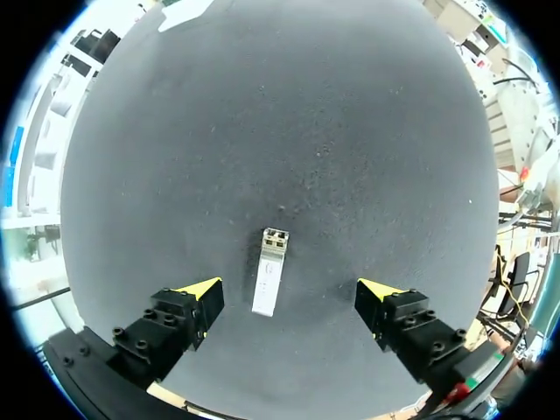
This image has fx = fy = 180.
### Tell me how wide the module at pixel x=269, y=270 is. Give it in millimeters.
13 mm

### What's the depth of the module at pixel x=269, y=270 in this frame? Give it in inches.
3.9 in

